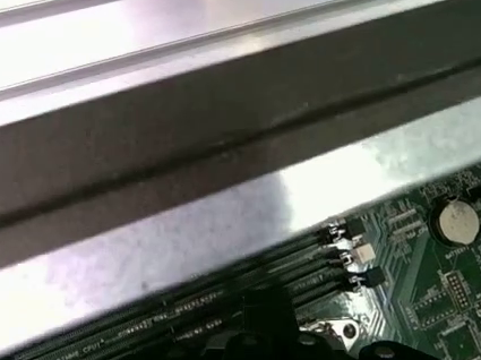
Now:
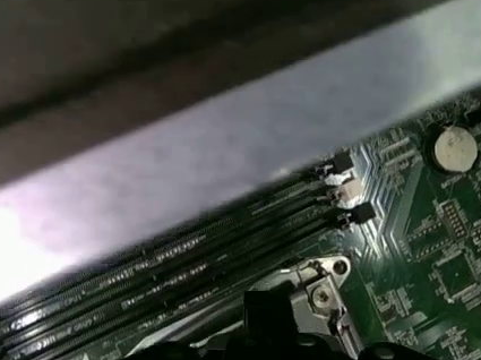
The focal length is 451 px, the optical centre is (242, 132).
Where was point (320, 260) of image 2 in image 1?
[331, 323]
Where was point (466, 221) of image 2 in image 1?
[470, 292]
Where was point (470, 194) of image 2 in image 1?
[472, 266]
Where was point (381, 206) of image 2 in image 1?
[390, 273]
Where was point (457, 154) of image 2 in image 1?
[461, 227]
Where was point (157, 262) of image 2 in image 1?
[176, 314]
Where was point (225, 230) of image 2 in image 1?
[242, 287]
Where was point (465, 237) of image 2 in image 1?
[469, 308]
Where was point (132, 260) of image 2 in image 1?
[152, 311]
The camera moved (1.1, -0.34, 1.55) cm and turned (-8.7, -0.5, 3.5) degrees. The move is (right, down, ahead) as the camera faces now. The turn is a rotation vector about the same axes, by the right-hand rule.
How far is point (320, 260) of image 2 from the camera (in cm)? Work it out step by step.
Match in image 1: (331, 323)
Lens distortion: small
Corrected for the turn = (331, 323) rotated by (8.7, 0.5, -3.5) degrees = (340, 241)
Parallax in x = 340 − 320 = 20 px
Pixels from centre = 340 − 242 = 98 px
Depth = (focal length × move right − pixels from centre × move ahead) / parallax = (451 × 1.1 − 98 × 1.55) / 20 = (496.1 − 151.9) / 20 = 344.2 / 20 = 17.2 cm
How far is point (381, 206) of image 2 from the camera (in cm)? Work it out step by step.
Match in image 1: (390, 273)
Lens distortion: small
Corrected for the turn = (390, 273) rotated by (8.7, 0.5, -3.5) degrees = (395, 192)
Parallax in x = 395 − 381 = 14 px
Pixels from centre = 395 − 242 = 153 px
Depth = (focal length × move right − pixels from centre × move ahead) / parallax = (451 × 1.1 − 153 × 1.55) / 14 = (496.1 − 237.15) / 14 = 258.95 / 14 = 18.5 cm
